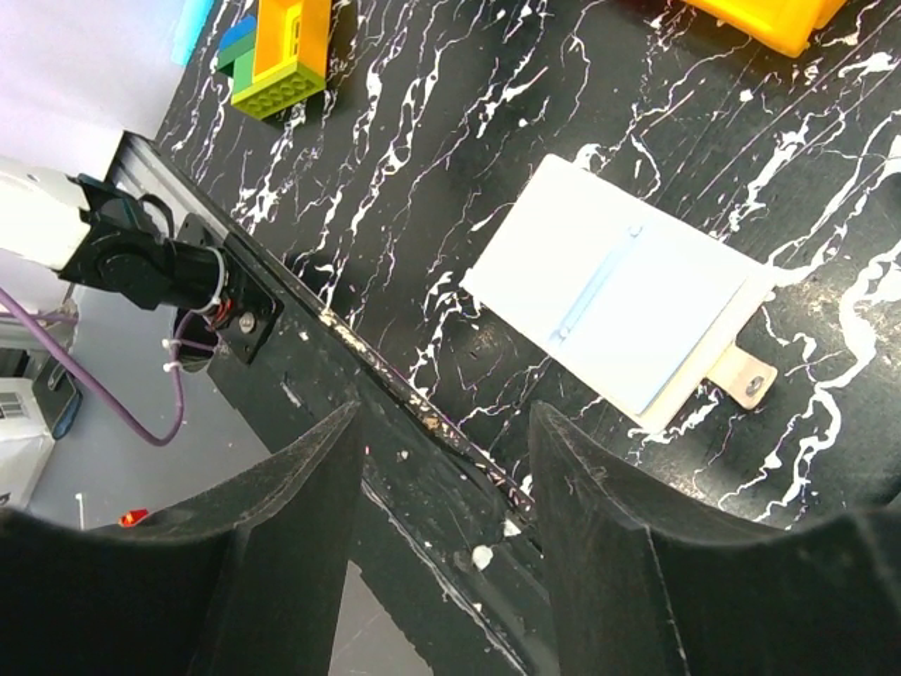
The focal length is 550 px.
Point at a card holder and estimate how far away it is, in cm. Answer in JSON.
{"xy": [620, 303], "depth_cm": 31.7}
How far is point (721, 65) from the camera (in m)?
0.304
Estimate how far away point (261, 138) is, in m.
0.543
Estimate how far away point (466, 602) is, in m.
0.357
